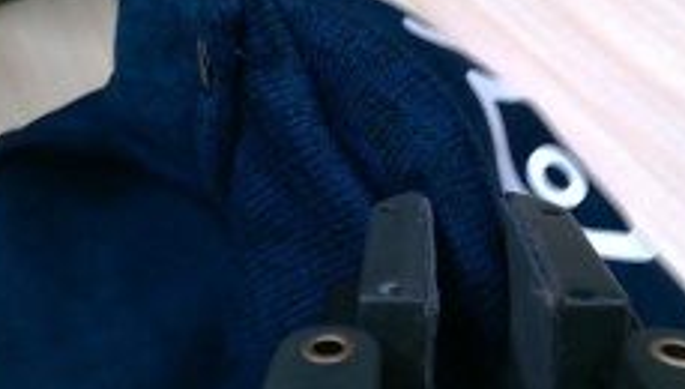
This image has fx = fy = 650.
- Depth-wise, which is further back, the surface at <151, 360> or the surface at <483, 55>? Answer in JSON.
- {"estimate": "surface at <483, 55>"}
- Distance, the surface at <1, 91> to the surface at <495, 339>? Use cm. Answer in JSON.
- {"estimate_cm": 26.9}
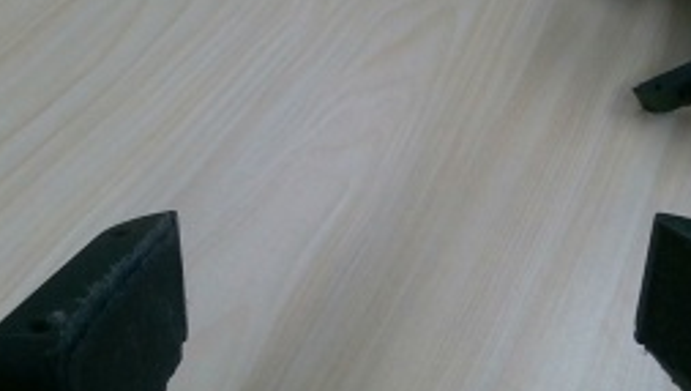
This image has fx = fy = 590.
- Depth-wise, which is further back, the surface at <438, 110> or the surface at <375, 269>? Answer in JSON.
- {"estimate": "surface at <438, 110>"}
- Distance, the surface at <397, 159> to the surface at <438, 110>? Use cm. Answer in JSON.
- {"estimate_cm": 3.7}
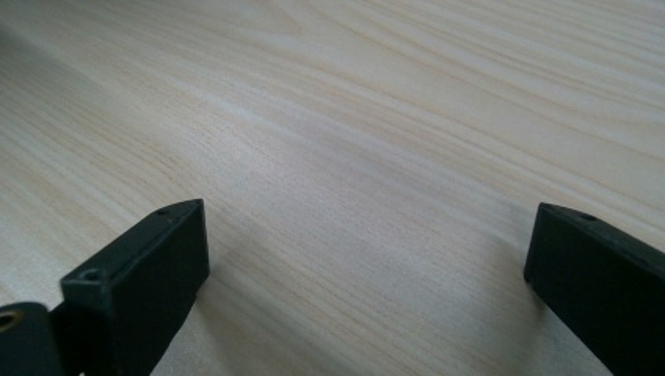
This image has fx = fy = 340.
- Depth-wise, which is further back, the surface at <588, 227> or the surface at <621, 165>? Answer in JSON.
- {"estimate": "surface at <621, 165>"}
- Distance, the surface at <425, 127> to the surface at <101, 350>? Use cm. Answer in JSON.
- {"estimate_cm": 11.0}
